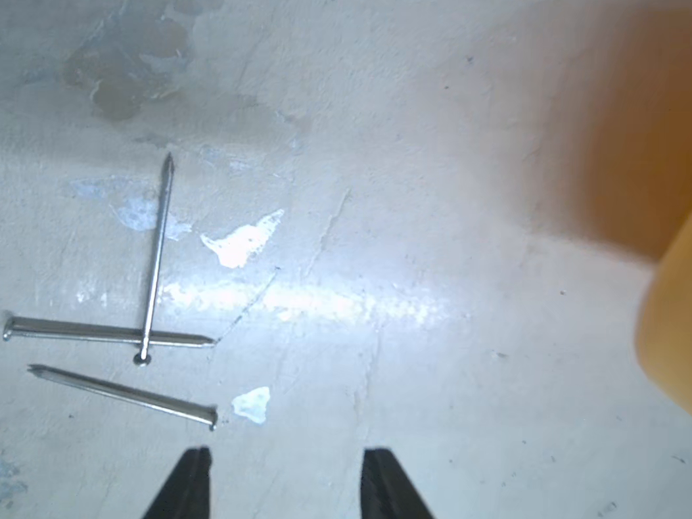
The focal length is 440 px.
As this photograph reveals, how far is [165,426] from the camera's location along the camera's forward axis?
0.182 metres

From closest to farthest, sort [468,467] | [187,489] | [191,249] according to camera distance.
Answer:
[187,489]
[191,249]
[468,467]

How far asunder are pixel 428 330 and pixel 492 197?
60 mm

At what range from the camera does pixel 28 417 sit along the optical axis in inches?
6.42

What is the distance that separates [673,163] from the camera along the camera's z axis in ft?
0.666

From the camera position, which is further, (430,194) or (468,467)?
(468,467)

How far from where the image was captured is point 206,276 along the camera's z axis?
0.163m

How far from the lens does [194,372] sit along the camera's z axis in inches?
6.93

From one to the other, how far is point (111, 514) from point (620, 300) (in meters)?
0.248

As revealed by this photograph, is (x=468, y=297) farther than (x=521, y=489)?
No

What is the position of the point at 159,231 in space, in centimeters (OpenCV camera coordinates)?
(-6.6, -1.0, 14.8)

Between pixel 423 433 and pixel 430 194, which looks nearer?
pixel 430 194

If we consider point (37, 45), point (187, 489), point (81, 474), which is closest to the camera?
point (187, 489)

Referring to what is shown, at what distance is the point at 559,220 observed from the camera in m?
0.198

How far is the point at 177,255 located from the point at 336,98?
78mm

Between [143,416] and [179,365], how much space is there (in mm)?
26

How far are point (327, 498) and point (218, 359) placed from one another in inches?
3.65

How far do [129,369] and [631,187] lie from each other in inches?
8.63

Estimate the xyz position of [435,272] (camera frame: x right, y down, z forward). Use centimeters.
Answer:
(3.5, 0.4, 19.0)

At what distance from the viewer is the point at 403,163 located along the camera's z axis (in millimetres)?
168

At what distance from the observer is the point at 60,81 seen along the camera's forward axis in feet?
0.409

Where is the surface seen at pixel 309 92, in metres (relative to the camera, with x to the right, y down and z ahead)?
(-0.013, -0.054, 0.148)

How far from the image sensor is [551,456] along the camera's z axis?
25.4cm
